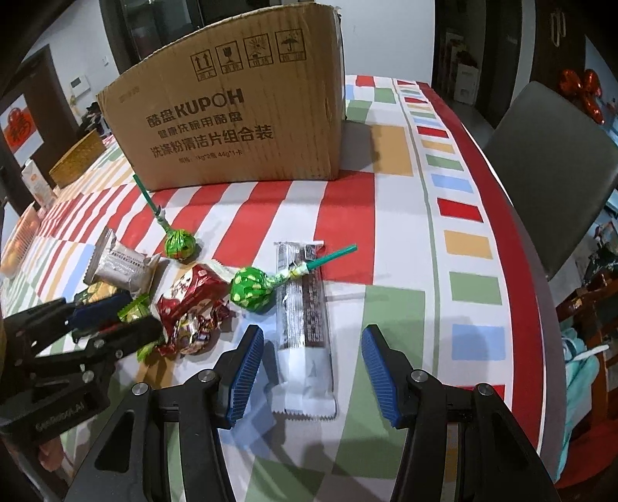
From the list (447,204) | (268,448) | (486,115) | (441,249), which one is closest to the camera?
(268,448)

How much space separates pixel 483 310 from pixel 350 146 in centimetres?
20.0

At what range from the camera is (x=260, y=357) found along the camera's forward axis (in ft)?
0.372

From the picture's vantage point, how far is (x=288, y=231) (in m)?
0.170

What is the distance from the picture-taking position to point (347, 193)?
0.610 ft

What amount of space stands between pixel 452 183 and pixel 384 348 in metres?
0.173

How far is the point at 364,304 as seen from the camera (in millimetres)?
134

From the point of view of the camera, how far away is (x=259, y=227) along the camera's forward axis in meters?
0.176

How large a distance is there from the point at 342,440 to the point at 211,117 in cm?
22.9

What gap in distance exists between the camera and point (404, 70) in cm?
85.2

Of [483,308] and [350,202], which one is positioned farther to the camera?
[350,202]

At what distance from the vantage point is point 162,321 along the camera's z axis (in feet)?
0.408

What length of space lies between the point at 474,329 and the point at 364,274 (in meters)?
0.079

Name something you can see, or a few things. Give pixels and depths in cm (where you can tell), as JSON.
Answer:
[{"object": "green lollipop", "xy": [249, 290], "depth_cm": 12.3}, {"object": "table", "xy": [386, 185], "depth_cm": 18.7}, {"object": "grey chair", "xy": [556, 162]}, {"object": "long dark snack bar", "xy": [307, 321], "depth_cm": 11.9}]

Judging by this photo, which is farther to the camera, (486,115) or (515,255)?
(486,115)

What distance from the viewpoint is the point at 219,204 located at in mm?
197

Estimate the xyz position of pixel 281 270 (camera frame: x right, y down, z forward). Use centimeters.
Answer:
(-1.7, 0.3, 13.4)

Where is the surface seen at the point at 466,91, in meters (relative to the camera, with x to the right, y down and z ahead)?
(2.023, -2.287, 1.980)
